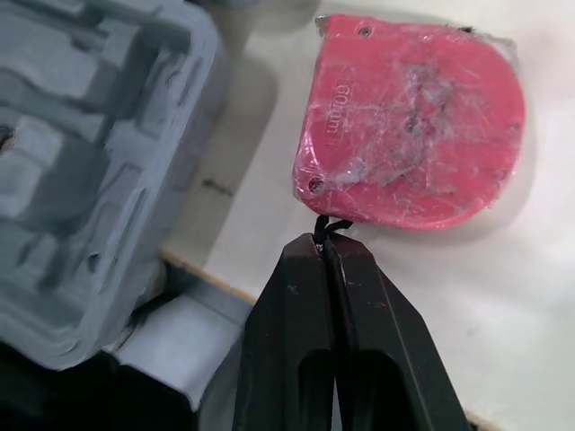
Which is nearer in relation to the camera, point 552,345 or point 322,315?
point 322,315

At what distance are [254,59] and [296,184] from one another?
4.8cm

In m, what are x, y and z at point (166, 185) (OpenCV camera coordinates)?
(-0.037, -0.009, 0.106)

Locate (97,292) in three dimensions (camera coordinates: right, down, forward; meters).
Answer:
(-0.056, 0.022, 0.102)

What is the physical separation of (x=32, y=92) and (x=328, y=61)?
105 millimetres

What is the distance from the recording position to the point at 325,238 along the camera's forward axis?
0.099 meters

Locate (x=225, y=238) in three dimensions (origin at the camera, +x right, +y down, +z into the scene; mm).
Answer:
(-21, 7, 116)

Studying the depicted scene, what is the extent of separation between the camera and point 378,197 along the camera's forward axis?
0.091 metres

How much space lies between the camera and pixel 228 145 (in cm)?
11.5

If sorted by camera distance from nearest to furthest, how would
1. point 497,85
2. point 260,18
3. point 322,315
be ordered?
point 322,315, point 497,85, point 260,18

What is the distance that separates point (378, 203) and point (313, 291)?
0.034 metres

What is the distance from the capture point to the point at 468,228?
102 mm

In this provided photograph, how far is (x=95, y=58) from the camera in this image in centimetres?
11.6

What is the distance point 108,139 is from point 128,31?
0.037 m

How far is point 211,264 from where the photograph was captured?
0.383ft

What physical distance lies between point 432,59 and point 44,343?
149 mm

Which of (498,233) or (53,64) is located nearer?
(498,233)

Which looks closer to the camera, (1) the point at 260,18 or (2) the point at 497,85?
(2) the point at 497,85

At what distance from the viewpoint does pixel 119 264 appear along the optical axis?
104mm

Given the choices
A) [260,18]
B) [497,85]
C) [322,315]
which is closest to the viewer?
[322,315]

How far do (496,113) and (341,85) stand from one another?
4.0 cm

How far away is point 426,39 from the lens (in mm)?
93

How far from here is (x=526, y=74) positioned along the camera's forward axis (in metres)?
0.100
